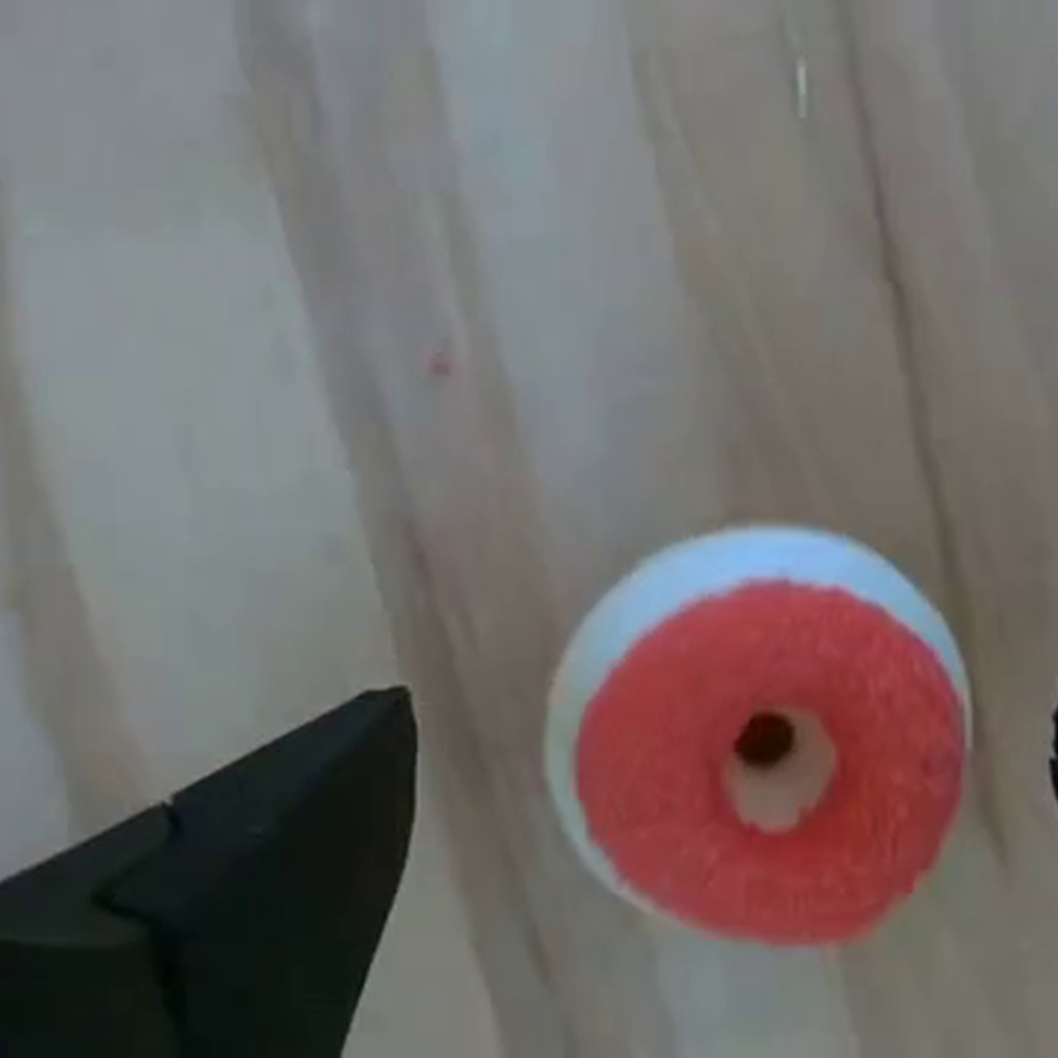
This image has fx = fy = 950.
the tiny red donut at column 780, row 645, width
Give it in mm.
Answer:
43 mm
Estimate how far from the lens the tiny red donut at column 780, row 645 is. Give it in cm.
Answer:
10.6 cm
